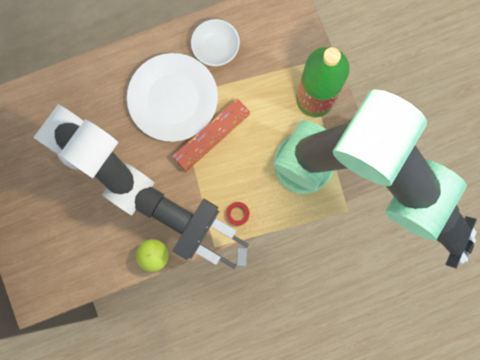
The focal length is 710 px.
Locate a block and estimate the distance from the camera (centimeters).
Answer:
[241,256], 147.4 centimeters

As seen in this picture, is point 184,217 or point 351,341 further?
point 351,341

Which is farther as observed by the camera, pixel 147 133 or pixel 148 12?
pixel 148 12

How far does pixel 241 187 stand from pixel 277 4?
44.1 centimetres

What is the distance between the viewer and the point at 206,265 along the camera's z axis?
241.7 centimetres

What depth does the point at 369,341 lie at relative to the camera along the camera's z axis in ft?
7.80

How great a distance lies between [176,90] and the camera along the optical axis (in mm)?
1628

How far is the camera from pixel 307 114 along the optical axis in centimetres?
160.9

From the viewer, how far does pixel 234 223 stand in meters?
1.57

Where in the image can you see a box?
[211,135]

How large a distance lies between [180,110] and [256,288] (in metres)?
0.96

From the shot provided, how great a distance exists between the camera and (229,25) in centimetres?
162.4

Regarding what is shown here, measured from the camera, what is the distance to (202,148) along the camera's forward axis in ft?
5.17

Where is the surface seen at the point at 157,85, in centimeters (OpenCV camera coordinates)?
(-18.8, -21.6, 163.0)

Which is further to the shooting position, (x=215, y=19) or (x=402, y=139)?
(x=215, y=19)

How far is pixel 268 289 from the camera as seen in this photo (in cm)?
240.5

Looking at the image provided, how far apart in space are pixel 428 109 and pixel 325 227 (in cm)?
55.3

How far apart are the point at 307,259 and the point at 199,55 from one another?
3.347 feet

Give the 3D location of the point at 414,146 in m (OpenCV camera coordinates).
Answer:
(0.274, -0.052, 1.117)
